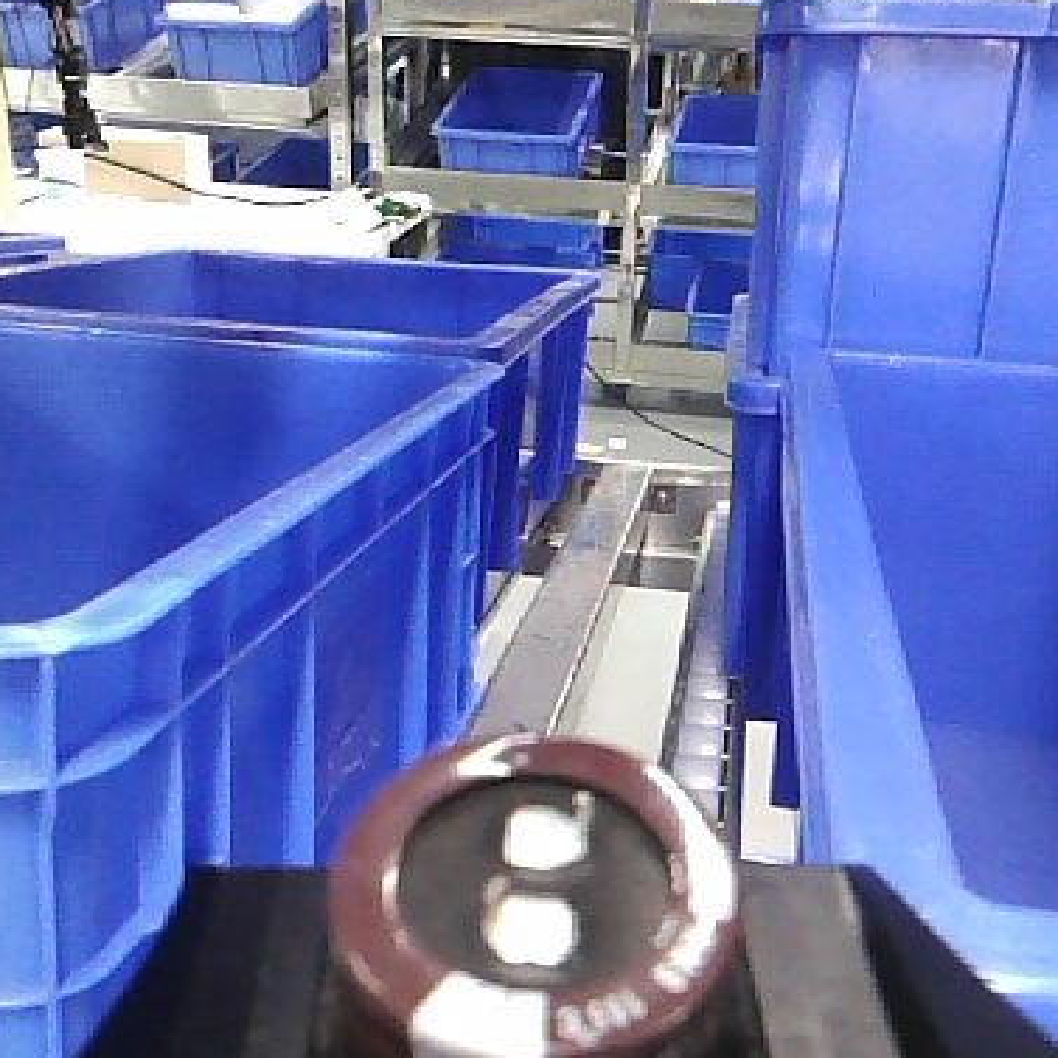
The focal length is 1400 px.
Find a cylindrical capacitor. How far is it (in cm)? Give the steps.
Location: (531, 899)
Edges: (346, 1022), (717, 1022)
Apparent size = 717 − 346 = 371 px
True size ≈ 2.4 cm
Distance = focal length × true size ÷ apparent size = 1400 × 2.4 ÷ 371 = 9.1 cm
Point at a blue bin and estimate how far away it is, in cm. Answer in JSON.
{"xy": [164, 571], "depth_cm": 30.0}
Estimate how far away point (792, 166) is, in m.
0.60
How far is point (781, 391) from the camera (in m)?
0.60
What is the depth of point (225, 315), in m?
1.06
